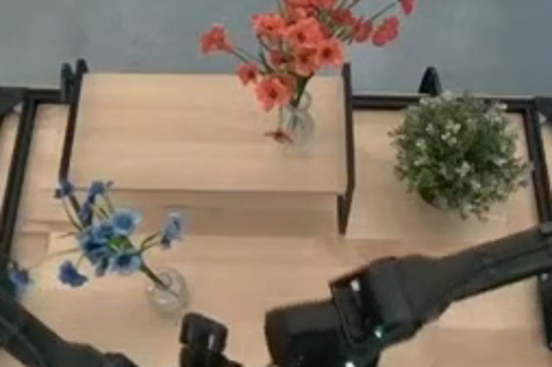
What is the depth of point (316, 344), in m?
0.70
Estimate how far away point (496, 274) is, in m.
0.65
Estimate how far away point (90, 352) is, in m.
0.64
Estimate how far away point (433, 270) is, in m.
0.67
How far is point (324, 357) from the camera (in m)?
0.77
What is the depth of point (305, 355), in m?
0.70
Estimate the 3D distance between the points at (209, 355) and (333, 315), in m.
0.15
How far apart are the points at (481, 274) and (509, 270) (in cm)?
2.6
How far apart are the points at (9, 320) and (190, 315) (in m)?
0.21
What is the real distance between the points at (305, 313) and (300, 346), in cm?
3.3
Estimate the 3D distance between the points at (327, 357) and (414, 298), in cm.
15.0
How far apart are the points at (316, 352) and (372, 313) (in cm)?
7.4
